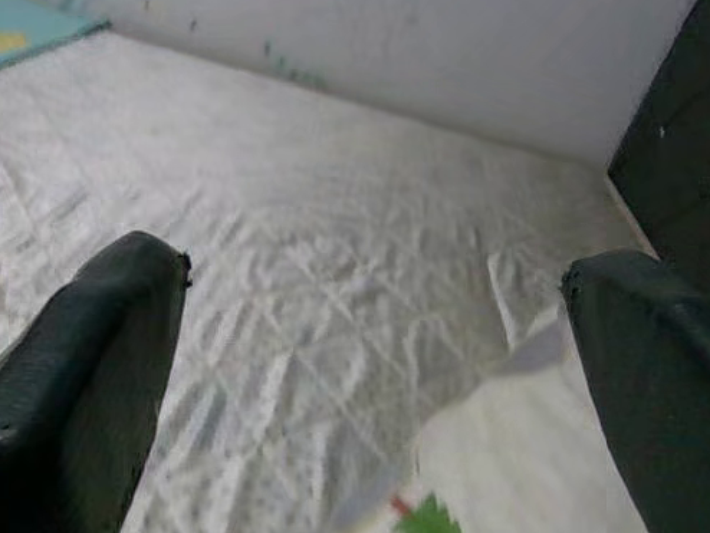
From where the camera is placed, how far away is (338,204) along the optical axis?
2.935 feet

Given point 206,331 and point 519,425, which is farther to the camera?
point 206,331

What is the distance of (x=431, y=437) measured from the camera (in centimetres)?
44.1

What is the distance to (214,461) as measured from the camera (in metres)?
0.503

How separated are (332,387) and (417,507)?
0.796 ft

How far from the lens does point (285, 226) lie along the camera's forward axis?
814 mm

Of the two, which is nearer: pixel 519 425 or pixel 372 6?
pixel 519 425

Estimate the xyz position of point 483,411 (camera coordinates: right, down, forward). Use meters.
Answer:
(0.097, 0.109, 0.450)

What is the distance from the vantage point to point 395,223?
892 millimetres

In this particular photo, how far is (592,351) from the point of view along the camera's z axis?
0.097m

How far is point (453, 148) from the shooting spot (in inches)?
46.17

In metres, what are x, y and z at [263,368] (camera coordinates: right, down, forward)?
(-0.094, 0.104, 0.599)

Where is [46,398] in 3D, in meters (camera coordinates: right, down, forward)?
(-0.030, 0.013, 0.057)

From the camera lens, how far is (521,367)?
0.512 m

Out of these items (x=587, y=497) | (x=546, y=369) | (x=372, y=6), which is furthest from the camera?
(x=372, y=6)

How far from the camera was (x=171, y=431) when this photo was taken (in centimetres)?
51.4

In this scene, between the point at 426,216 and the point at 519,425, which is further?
the point at 426,216

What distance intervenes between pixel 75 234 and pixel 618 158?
105.1 centimetres

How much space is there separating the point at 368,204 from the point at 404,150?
24.5 centimetres

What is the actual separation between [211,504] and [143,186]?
0.494 metres

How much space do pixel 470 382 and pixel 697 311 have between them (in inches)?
23.85

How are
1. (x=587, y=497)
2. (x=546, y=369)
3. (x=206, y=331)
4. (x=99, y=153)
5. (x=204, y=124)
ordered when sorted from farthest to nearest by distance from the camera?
(x=204, y=124)
(x=99, y=153)
(x=206, y=331)
(x=546, y=369)
(x=587, y=497)

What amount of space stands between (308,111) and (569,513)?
3.125 feet
